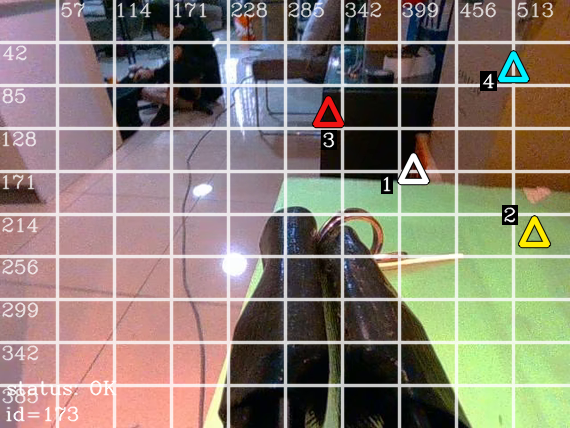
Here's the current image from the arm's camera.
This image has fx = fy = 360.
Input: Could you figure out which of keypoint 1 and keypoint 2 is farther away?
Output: Keypoint 1
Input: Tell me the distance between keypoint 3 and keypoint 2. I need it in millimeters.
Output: About 574 mm
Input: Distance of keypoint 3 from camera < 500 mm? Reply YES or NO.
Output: NO
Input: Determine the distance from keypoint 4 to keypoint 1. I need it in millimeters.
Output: About 447 mm
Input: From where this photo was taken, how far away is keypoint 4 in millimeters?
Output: About 459 mm
